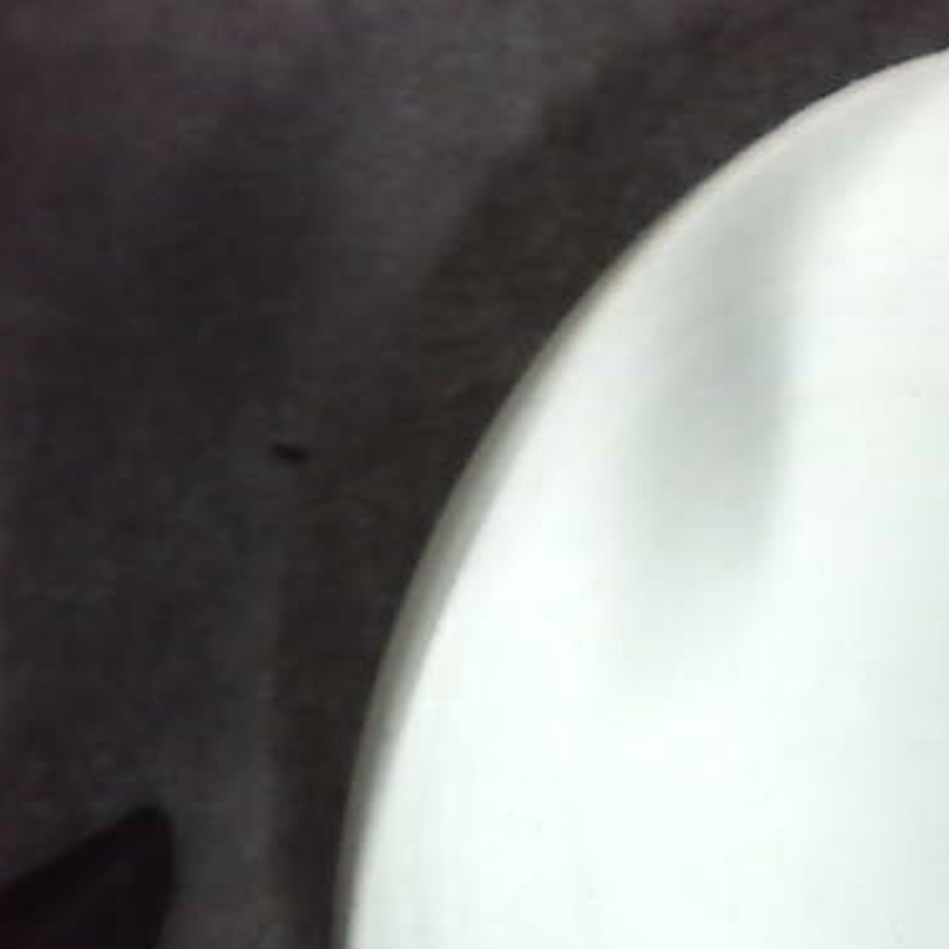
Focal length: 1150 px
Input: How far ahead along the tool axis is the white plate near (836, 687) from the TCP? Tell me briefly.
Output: 6.2 cm forward.
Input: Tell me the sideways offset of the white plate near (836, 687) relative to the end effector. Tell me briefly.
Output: Roughly 3.7 cm right for the white plate near (836, 687).
